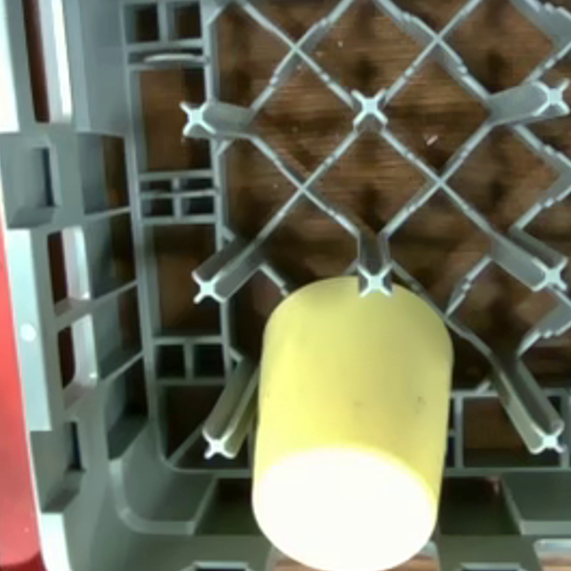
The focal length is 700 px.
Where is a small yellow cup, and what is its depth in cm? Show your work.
Position in the image: (350, 416)
Edges: (257, 417), (446, 433)
Size in pixels = √((446 − 257)² + (433 − 417)²) = 190 px
Real size ≈ 6.2 cm
Distance = focal length × real size / size in pixels = 700 × 6.2 / 190 = 22.8 cm
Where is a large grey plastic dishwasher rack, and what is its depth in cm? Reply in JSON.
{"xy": [22, 268], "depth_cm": 21.5}
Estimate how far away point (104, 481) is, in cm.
26.3
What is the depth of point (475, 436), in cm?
30.6
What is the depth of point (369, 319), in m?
0.23
